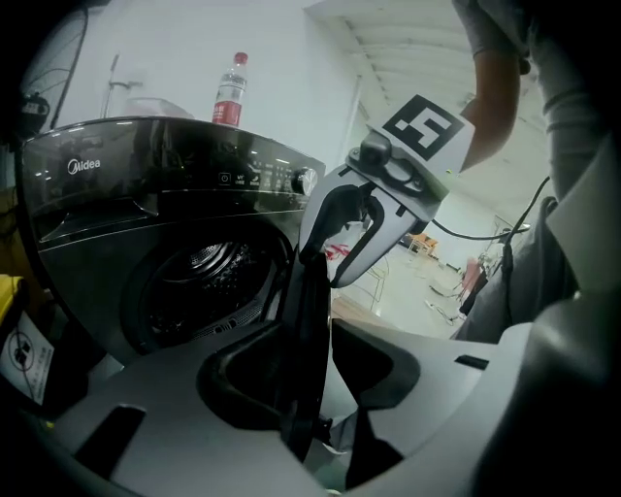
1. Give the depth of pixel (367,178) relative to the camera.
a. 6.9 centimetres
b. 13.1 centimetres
b. 13.1 centimetres
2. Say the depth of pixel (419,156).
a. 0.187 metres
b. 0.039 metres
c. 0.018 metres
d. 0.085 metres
d. 0.085 metres
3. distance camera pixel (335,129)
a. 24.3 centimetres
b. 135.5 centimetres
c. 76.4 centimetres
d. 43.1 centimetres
b. 135.5 centimetres
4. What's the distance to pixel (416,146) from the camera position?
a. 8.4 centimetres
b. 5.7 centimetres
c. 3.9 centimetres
a. 8.4 centimetres
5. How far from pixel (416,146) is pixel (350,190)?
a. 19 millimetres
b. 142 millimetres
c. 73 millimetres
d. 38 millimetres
c. 73 millimetres
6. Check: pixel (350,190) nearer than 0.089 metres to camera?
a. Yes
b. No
b. No
